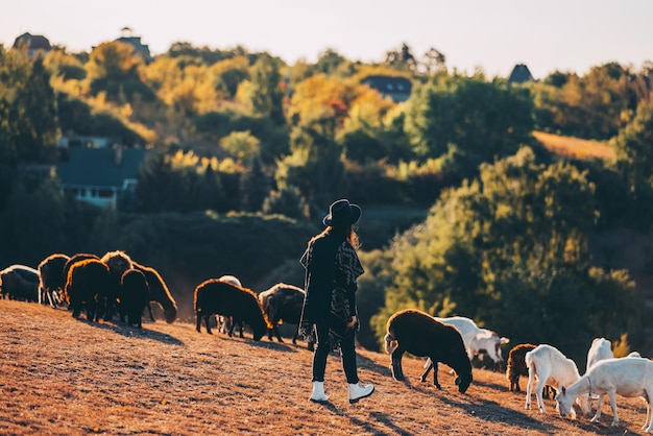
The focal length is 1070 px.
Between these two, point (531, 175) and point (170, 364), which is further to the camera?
point (531, 175)

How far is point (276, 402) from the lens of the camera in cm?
1473

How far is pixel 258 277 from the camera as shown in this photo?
233 ft

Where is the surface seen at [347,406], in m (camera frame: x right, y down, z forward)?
(0.30, 2.64, 14.95)

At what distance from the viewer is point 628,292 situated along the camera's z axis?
52.9m

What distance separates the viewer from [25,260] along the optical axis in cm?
6525

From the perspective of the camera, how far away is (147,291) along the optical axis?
71.7 ft

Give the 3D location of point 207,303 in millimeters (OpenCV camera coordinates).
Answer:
(-2489, 1771, 22219)

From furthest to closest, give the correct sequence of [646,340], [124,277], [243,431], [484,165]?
1. [484,165]
2. [646,340]
3. [124,277]
4. [243,431]

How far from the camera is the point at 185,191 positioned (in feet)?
260

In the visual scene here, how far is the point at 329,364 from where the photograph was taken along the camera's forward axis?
18.7 m

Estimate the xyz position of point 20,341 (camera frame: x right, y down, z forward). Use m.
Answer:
(-4.79, 1.93, 16.67)

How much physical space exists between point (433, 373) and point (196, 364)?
4.68 m

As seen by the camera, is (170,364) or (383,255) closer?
(170,364)

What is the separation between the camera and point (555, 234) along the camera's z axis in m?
56.4

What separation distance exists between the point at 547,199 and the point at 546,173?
4.74 ft

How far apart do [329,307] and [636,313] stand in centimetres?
4050

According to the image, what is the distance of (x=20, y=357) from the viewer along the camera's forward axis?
1546 cm

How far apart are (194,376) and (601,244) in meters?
63.4

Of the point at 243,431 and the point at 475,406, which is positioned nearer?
the point at 243,431

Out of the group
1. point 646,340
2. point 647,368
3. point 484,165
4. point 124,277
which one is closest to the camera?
point 647,368

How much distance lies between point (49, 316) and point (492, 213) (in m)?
40.1

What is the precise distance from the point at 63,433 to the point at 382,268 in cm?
5072
